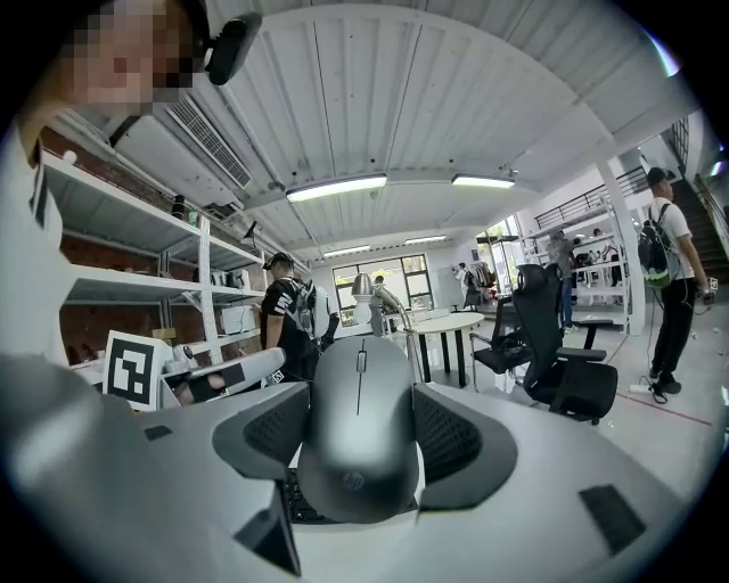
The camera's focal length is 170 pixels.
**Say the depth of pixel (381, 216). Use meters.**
About 3.41 metres.

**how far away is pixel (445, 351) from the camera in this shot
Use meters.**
About 2.01 metres.

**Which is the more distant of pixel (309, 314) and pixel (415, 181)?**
Pixel (415, 181).

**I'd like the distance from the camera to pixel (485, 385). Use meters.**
About 1.49 metres.

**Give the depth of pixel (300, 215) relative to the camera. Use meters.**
About 2.70 metres.

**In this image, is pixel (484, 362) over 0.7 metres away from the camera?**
Yes.

